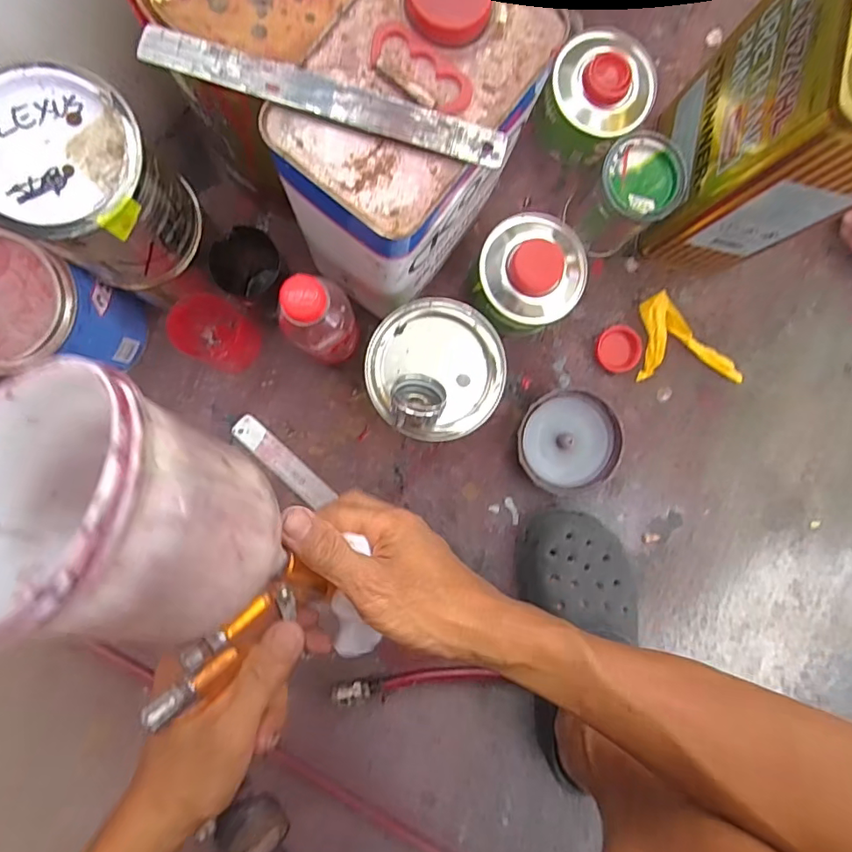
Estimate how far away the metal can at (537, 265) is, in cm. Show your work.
Opposite edges: (530, 211), (530, 333)
Actual span ≈ 11.9 cm
Span in pixels = 333 - 211 = 122 px
Focal length ≈ 530 px
Depth = focal length · actual span / span in pixels = 530 · 11.9 / 122 = 51.7 cm
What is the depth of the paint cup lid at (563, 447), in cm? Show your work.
Opposite edges: (516, 441), (623, 441)
Actual span ≈ 11.0 cm
Span in pixels = 623 - 516 = 107 px
Depth = focal length · actual span / span in pixels = 530 · 11.0 / 107 = 54.5 cm
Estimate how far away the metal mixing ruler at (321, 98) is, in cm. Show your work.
Opposite edges: (139, 37), (505, 154)
Actual span ≈ 20.9 cm
Span in pixels = √((505 - 139)² + (154 - 37)²) = 384 px
Depth = focal length · actual span / span in pixels = 530 · 20.9 / 384 = 28.8 cm
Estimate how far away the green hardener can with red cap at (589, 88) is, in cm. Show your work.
Opposite edges: (590, 29), (590, 164)
Actual span ≈ 13.5 cm
Span in pixels = 164 - 29 = 135 px
Depth = focal length · actual span / span in pixels = 530 · 13.5 / 135 = 53.0 cm
